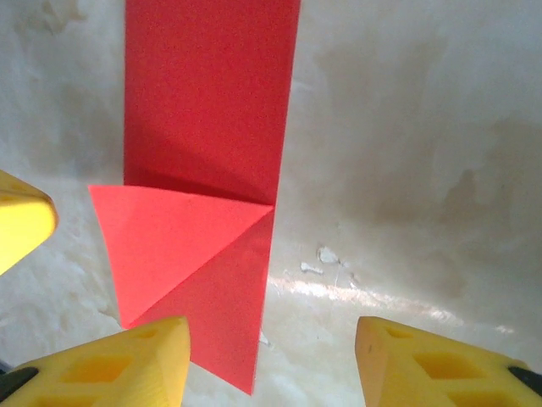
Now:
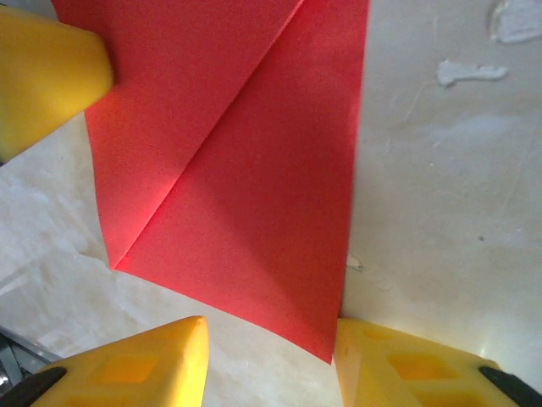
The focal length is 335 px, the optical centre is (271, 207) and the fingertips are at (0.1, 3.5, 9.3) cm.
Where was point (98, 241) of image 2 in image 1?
[115, 306]
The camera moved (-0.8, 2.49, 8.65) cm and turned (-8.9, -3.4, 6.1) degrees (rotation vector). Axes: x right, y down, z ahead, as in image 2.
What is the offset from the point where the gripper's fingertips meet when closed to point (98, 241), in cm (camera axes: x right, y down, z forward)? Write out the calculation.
Match in image 1: (115, 306)
Lens distortion: small
Without the rotation = (115, 306) rotated by (8.9, 3.4, -6.1) degrees = (152, 264)
Disparity in x = 152 − 98 = 54 px
Pixels from centre = 152 − 271 = -119 px
Depth = (focal length × move right − pixels from centre × move ahead) / disparity = (335 × (-0.8) − (-119) × 8.65) / 54 = (-268 − (-1029.35)) / 54 = 761.35 / 54 = 14.1 cm
Right of the camera = (x − centre x) × depth / focal length = (98 − 271) × 14.1 / 335 = -7.3 cm
Down from the camera = (y − centre y) × depth / focal length = (241 − 207) × 14.1 / 335 = 1.4 cm
From the fingertips = (right, down, depth) − fingertips = (-7.3, 1.4, 14.1) − (0.1, 3.5, 9.3) = (-7.4, -2.1, 4.8) cm
Is that point where the fingertips would close? no
